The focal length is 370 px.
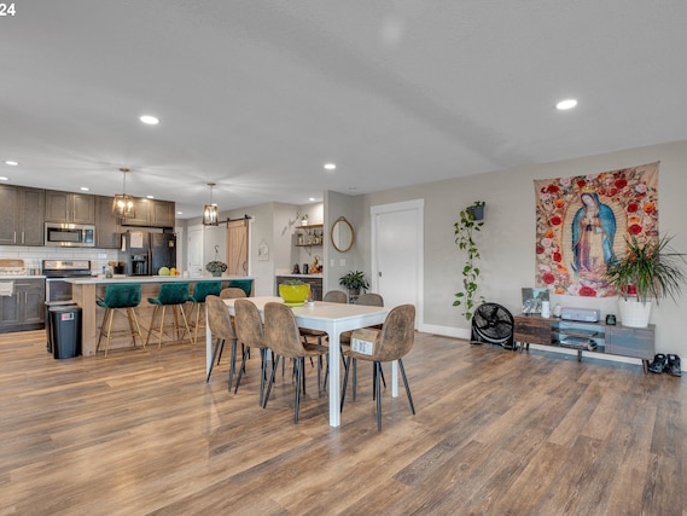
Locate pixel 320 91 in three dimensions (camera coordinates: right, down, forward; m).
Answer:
(-0.18, -1.31, 2.95)

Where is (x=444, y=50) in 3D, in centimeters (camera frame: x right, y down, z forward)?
(64, -132, 236)

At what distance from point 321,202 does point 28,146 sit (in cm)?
497

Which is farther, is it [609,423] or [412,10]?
[609,423]

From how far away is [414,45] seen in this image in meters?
2.32

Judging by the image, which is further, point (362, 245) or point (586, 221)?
point (362, 245)

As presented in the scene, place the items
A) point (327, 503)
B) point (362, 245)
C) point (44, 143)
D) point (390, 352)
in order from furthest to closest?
point (362, 245) > point (44, 143) > point (390, 352) > point (327, 503)

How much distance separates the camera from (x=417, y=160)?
4.85 metres

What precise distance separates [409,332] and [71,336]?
416 centimetres

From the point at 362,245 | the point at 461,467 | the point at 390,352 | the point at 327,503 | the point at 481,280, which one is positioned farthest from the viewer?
the point at 362,245

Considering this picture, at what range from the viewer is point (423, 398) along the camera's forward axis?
318 cm

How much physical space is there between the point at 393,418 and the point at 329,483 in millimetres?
943

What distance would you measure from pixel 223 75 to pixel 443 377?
3303mm

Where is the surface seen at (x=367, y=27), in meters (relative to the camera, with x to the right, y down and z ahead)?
(0.14, -1.32, 2.14)

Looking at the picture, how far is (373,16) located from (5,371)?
4.80m

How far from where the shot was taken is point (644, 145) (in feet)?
13.8

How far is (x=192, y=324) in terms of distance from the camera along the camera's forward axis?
572 cm

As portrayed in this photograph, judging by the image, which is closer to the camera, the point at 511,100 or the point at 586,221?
the point at 511,100

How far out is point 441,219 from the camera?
596 centimetres

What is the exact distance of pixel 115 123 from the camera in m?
3.56

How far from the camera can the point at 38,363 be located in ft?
13.9

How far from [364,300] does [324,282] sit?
9.91ft

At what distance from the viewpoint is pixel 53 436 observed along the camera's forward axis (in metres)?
2.46
